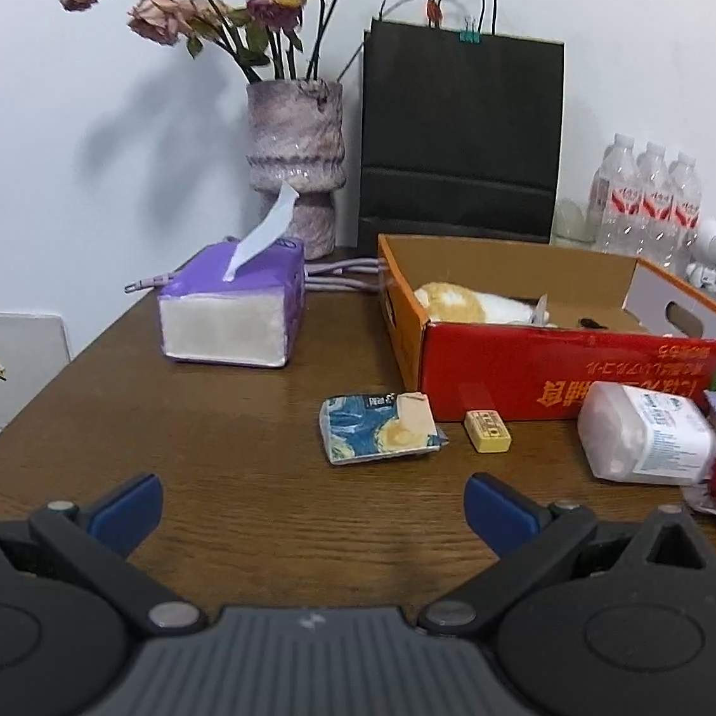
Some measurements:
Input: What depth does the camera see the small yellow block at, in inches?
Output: 11 inches
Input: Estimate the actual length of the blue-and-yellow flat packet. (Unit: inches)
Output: 3 inches
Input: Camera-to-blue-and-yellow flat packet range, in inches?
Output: 11 inches
